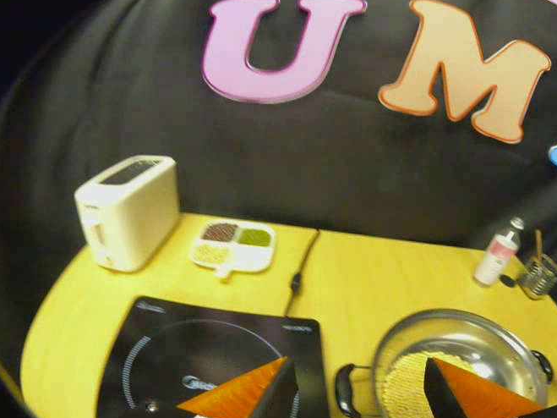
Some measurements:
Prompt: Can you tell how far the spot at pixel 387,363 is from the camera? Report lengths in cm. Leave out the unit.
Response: 24.4

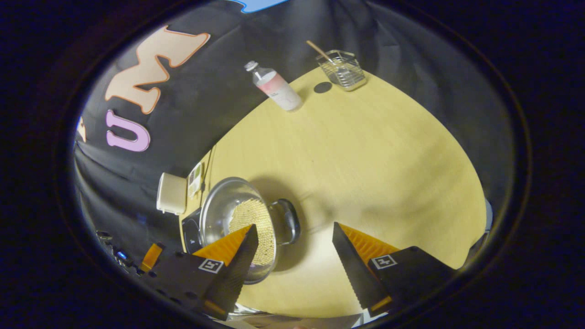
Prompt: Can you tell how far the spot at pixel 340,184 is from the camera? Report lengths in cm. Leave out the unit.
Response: 23.0

